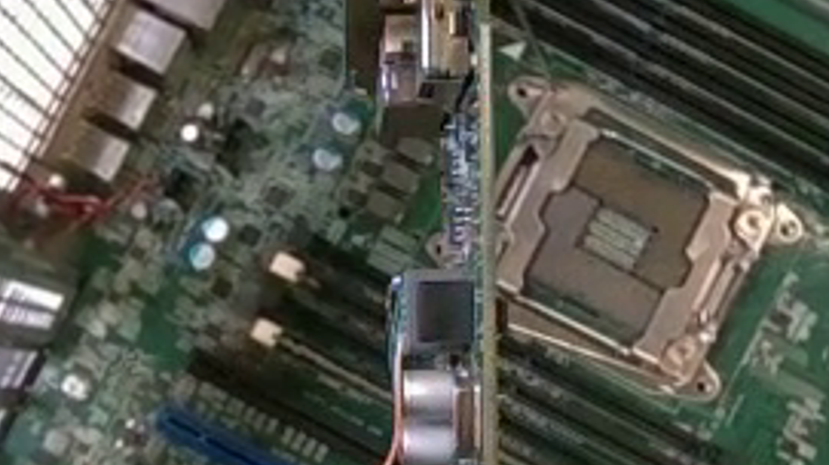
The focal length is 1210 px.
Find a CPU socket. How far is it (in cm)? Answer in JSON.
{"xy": [631, 234], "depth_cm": 37.8}
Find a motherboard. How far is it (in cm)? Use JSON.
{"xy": [802, 273], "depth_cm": 37.8}
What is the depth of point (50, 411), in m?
0.384
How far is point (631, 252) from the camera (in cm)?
37.8
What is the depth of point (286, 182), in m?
0.380
